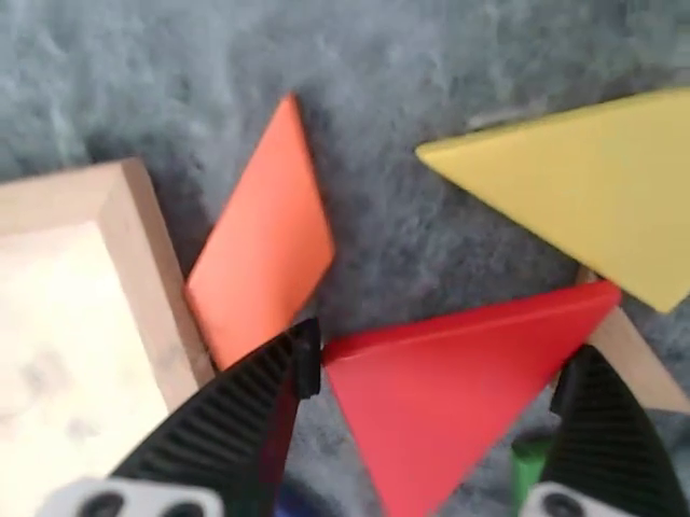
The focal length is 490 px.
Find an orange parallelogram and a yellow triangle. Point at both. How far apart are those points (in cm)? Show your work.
Orange parallelogram: pixel (264, 260), depth: about 10.6 cm
Yellow triangle: pixel (582, 183), depth: about 9.9 cm
Difference across the image: about 6.7 cm
Depth difference = 10.6 - 9.9 = 0.7 cm
Straight-line distance = sqrt(difference across the image^2 + depth difference^2) = sqrt(6.7^2 + 0.7^2) = 6.7 cm
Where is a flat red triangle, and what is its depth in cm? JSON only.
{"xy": [464, 377], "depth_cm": 11.2}
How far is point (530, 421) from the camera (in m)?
0.132
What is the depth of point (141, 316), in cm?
10.6
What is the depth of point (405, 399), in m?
0.115
